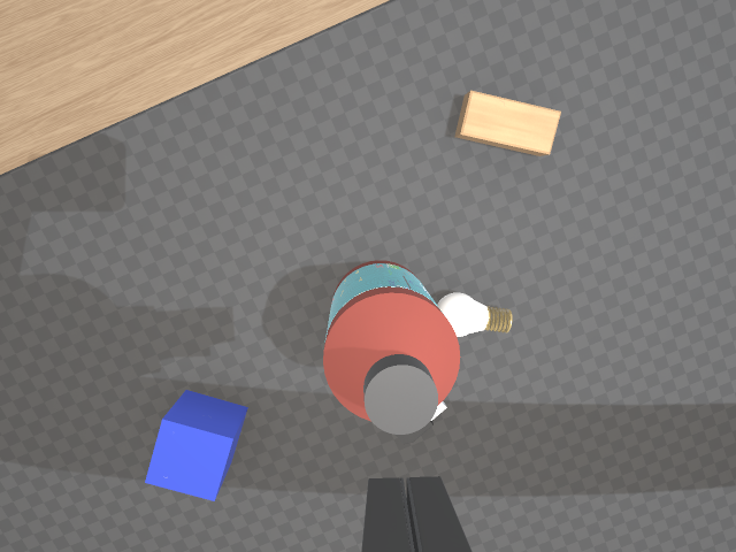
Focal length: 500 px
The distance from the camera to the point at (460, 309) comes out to 13 inches.
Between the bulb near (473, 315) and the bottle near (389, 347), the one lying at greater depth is the bulb.
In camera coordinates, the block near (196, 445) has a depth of 13 inches.
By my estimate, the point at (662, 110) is 13 inches from the camera.
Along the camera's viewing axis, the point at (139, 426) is 14 inches out.
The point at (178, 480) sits 13 inches from the camera.
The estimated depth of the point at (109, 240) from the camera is 13 inches.
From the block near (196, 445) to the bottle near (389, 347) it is 7 inches.
